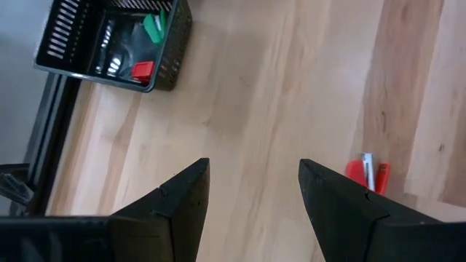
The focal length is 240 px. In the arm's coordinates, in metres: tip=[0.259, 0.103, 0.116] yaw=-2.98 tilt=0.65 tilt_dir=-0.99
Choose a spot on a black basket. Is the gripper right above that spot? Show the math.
Black basket: pixel (96, 42)
Where the gripper would land: (282, 181)
Offset right in the picture ≈ -0.214 m
Offset up in the picture ≈ 0.170 m
Picture right, in the arm's axes = (cos(yaw), sin(yaw)) = (cos(-2.98), sin(-2.98)) = (-0.987, -0.161)
Picture up, in the arm's axes = (-sin(yaw), cos(yaw)) = (0.161, -0.987)
Move = offset right × picture right + offset up × picture up = -0.214 × (-0.987, -0.161) + 0.170 × (0.161, -0.987) = (0.239, -0.133) m
New position = tip + move = (0.259, 0.103) + (0.239, -0.133) = (0.498, -0.030) m
Distance to move = √(0.239² + (-0.133)²) = 0.274 m
Lined up (within 0.02 m)? 0.274 ≥ 0.02, so no
